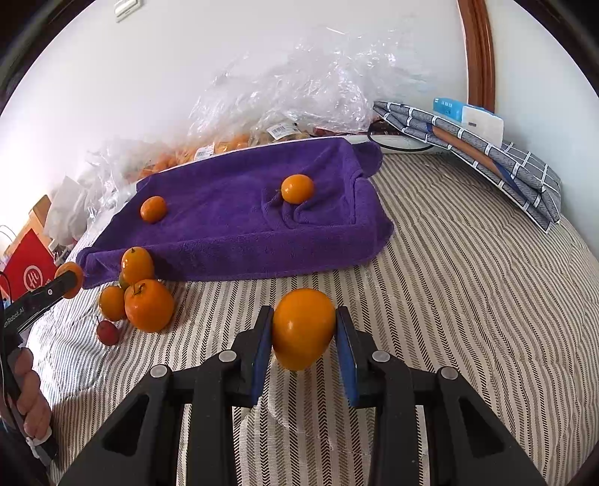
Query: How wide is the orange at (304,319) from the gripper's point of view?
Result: About 28 mm.
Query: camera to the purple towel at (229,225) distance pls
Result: About 229 mm.
